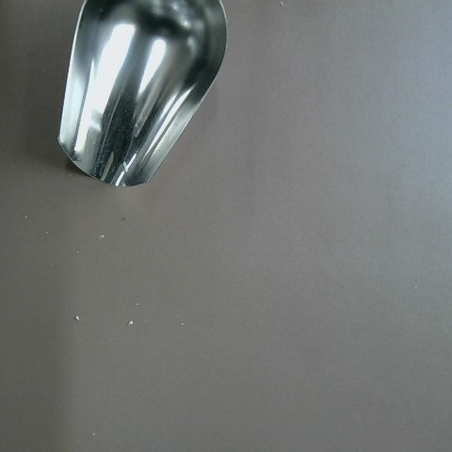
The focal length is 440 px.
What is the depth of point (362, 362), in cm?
33.6
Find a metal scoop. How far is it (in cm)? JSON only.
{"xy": [146, 60], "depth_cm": 29.3}
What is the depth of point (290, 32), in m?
0.325
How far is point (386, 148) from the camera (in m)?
0.333
